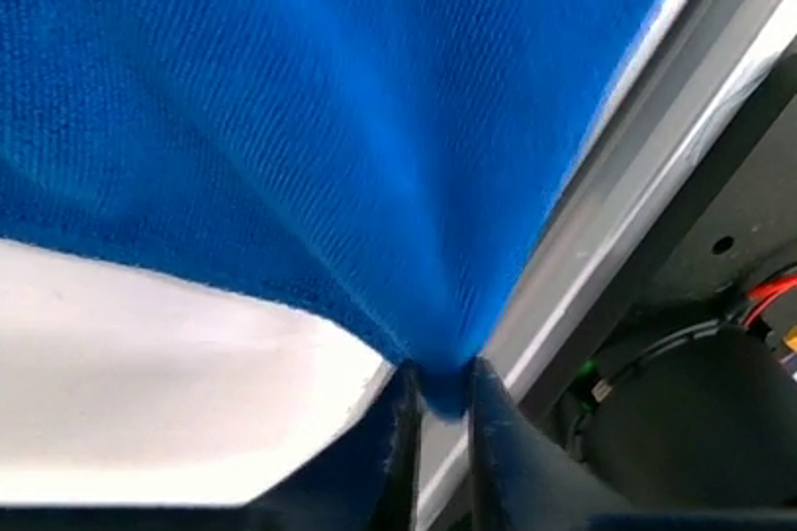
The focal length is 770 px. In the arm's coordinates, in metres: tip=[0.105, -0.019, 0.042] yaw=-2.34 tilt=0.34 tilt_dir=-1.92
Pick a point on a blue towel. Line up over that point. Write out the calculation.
Blue towel: pixel (284, 53)
Going straight down, the gripper lands at: (441, 363)
Error right in the image ≈ -0.018 m
Error up in the image ≈ 0.054 m
Image right, in the arm's axes = (cos(yaw), sin(yaw)) = (cos(-2.34), sin(-2.34)) = (-0.696, -0.718)
Image up, in the arm's axes = (-sin(yaw), cos(yaw)) = (0.718, -0.696)
Move = error right × image right + error up × image up = -0.018 × (-0.696, -0.718) + 0.054 × (0.718, -0.696) = (0.051, -0.025) m
Goal = tip + move = (0.105, -0.019) + (0.051, -0.025) = (0.156, -0.044) m
Distance to move = √(0.051² + (-0.025)²) = 0.057 m
Lined up before the move (within 0.02 m)? 0.057 ≥ 0.02, so no
